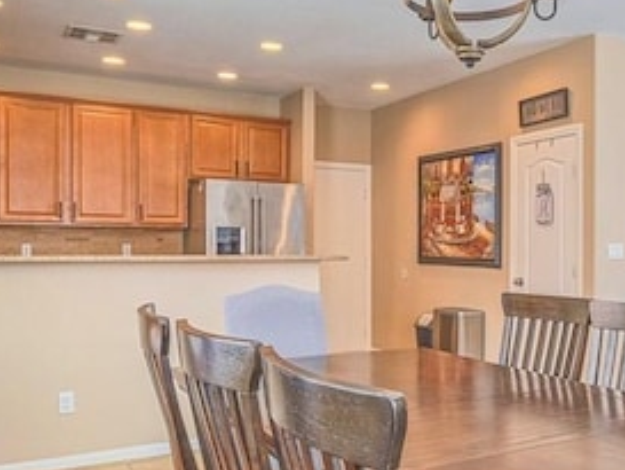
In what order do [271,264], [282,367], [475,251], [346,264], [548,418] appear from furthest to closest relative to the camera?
[346,264]
[475,251]
[271,264]
[548,418]
[282,367]

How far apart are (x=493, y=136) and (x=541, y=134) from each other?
0.60m

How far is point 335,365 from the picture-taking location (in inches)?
105

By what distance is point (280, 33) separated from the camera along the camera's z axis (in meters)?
5.05

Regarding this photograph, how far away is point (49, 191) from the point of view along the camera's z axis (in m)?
6.18

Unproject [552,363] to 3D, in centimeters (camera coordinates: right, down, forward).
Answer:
(88, 47, 254)

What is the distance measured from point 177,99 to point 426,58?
242 centimetres

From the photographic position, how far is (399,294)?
276 inches

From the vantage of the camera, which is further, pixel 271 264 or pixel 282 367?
pixel 271 264

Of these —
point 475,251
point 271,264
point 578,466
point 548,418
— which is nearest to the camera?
point 578,466

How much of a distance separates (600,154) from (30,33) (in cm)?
389

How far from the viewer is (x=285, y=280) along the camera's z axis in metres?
4.85

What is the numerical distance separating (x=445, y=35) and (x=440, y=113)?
14.3 feet

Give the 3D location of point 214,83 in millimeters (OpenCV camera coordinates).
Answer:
(-802, -1319, 6779)

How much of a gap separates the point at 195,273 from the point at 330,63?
2.10 m

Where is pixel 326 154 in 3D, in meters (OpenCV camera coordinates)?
(0.18, -0.79, 7.43)

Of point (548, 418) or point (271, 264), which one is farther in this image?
point (271, 264)

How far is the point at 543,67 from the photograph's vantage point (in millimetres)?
5137

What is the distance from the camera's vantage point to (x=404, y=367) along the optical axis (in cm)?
256

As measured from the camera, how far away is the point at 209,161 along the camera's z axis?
660 centimetres

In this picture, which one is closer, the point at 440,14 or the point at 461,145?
the point at 440,14

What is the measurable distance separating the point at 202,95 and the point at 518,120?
2.96 metres

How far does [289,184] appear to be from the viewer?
6.57 metres
